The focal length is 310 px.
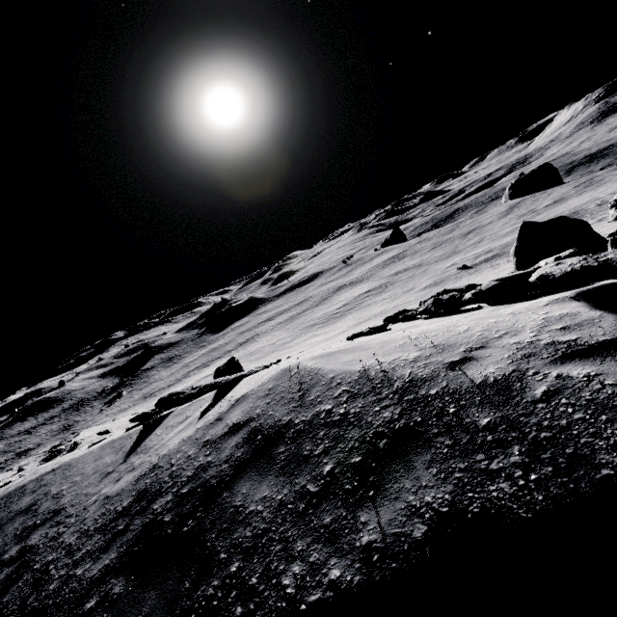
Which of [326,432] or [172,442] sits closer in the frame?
[326,432]

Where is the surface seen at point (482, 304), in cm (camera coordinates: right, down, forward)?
(416, -10, 738)

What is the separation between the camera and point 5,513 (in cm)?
950

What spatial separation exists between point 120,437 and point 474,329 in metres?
11.4

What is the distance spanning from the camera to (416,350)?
484cm

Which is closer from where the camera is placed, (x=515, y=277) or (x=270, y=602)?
(x=270, y=602)

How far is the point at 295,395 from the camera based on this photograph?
538 centimetres

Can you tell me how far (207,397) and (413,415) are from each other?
7749 millimetres

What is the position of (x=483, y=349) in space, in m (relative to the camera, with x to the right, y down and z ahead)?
(2.30, 0.54, 4.05)

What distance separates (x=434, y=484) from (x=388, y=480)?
46 centimetres

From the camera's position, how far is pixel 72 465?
33.8 ft

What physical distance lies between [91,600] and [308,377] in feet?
13.5

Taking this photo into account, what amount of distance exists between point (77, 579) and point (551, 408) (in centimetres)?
658

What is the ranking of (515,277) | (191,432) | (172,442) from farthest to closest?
(172,442) → (191,432) → (515,277)

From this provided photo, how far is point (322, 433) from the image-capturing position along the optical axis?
4148mm

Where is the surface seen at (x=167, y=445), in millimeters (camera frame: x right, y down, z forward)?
(-3289, 3199, 7184)

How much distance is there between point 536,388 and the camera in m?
2.95

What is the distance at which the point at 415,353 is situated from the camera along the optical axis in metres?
4.73

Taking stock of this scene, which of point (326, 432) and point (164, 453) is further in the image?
point (164, 453)

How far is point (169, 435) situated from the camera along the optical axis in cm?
845

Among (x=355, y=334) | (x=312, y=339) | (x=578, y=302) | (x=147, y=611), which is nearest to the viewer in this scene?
(x=147, y=611)

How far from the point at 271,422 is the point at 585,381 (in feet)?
13.3

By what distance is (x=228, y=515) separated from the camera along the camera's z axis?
3.85m
